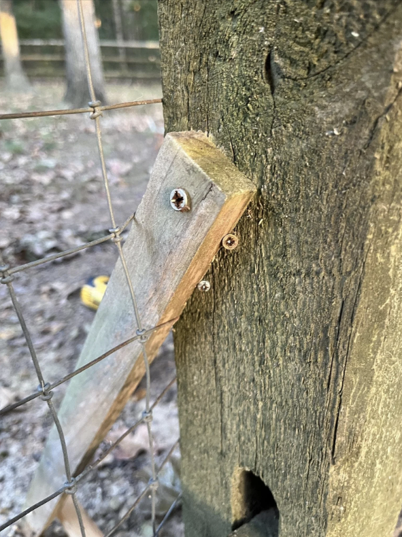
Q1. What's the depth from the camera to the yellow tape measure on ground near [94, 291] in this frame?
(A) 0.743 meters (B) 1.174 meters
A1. (B) 1.174 meters

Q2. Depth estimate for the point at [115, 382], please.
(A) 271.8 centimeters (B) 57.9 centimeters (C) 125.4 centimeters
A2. (B) 57.9 centimeters

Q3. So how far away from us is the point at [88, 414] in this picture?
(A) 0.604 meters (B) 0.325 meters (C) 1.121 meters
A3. (A) 0.604 meters

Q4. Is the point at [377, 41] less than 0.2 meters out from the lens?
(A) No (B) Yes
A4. (A) No

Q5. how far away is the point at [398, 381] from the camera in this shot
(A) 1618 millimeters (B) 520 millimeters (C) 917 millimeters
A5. (B) 520 millimeters

